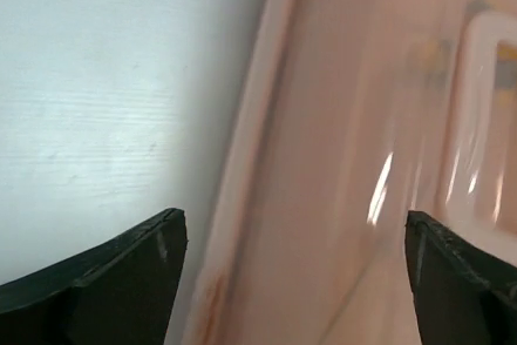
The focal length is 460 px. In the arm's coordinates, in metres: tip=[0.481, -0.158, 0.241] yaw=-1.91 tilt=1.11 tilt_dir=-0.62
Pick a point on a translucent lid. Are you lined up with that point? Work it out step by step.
Translucent lid: pixel (461, 129)
Where the gripper would land if lowered straight down: (162, 231)
Offset right in the picture: about 0.080 m
Offset up in the picture: about 0.040 m
Picture right, in the arm's axes = (cos(yaw), sin(yaw)) = (cos(-1.91), sin(-1.91)) = (-0.333, -0.943)
Picture up, in the arm's axes = (-sin(yaw), cos(yaw)) = (0.943, -0.333)
Move = offset right * picture right + offset up * picture up = 0.080 * (-0.333, -0.943) + 0.040 * (0.943, -0.333) = (0.011, -0.089) m
Target = tip + move = (0.481, -0.158) + (0.011, -0.089) = (0.492, -0.247) m
Length of the move = sqrt(0.011^2 + (-0.089)^2) = 0.090 m
Lined up (within 0.02 m)? 0.090 >= 0.02, so no
